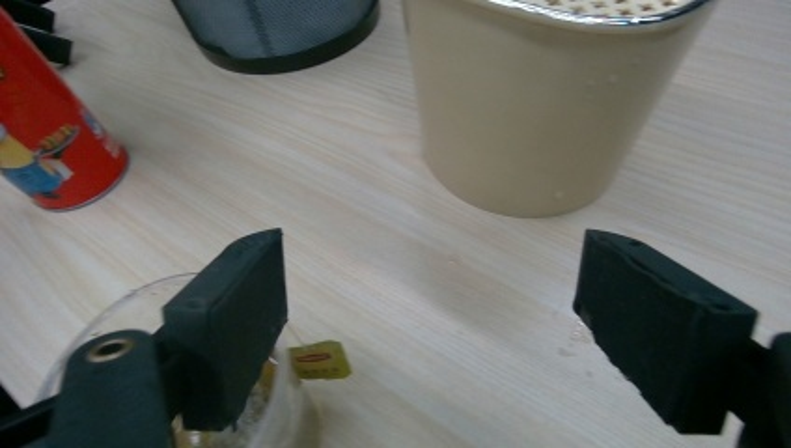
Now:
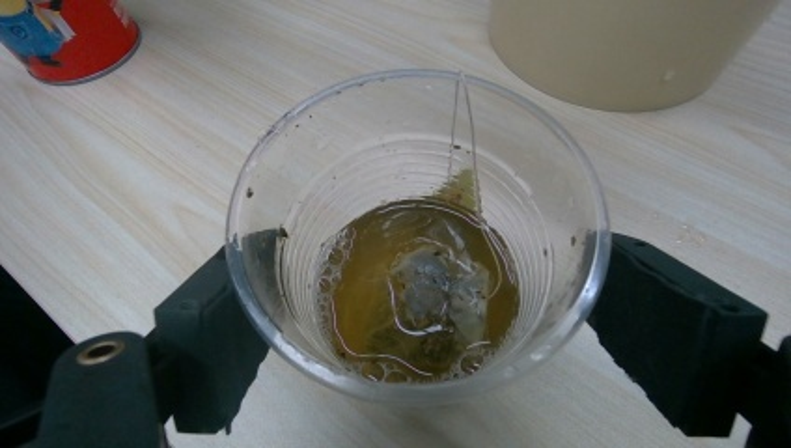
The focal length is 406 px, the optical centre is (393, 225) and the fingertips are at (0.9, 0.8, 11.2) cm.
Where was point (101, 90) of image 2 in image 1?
[94, 214]
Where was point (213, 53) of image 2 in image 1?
[191, 176]
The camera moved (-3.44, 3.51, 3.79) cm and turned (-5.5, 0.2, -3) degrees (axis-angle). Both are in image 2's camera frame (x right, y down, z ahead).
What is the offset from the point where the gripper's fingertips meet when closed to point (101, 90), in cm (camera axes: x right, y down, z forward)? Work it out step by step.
Same point in image 1: (94, 214)
Lens distortion: small
Without the rotation = (94, 214) rotated by (5.5, -0.2, 3) degrees = (91, 159)
Parallax in y = 159 - 90 = 69 px
Pixels from centre = 159 - 225 = -66 px
Depth = (focal length · move down - pixels from centre · move ahead) / parallax = (406 · 3.51 - (-66) · 3.79) / 69 = (1425.06 - (-250.14)) / 69 = 1675.2 / 69 = 24.3 cm
Right of the camera ≈ -17.7 cm
Down from the camera ≈ -8.1 cm
Offset = (right, down, depth) - fingertips = (-17.7, -8.1, 24.3) - (0.9, 0.8, 11.2) = (-18.6, -8.9, 13.1) cm
Between the fingers? no
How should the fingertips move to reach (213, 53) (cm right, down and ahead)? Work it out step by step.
Same point in image 1: (191, 176)
Lens distortion: small
Without the rotation = (191, 176) rotated by (5.5, -0.2, 3) degrees = (190, 125)
Parallax in y = 125 - 53 = 72 px
Pixels from centre = 125 - 225 = -100 px
Depth = (focal length · move down - pixels from centre · move ahead) / parallax = (406 · 3.51 - (-100) · 3.79) / 72 = (1425.06 - (-379)) / 72 = 1804.06 / 72 = 25.1 cm
Right of the camera = (x - centre x) · depth / focal length = (213 - 393) · 25.1 / 406 = -11.1 cm
Down from the camera = (y - centre y) · depth / focal length = (53 - 225) · 25.1 / 406 = -10.6 cm
Offset = (right, down, depth) - fingertips = (-11.1, -10.6, 25.1) - (0.9, 0.8, 11.2) = (-12.0, -11.4, 13.9) cm
Between the fingers? no
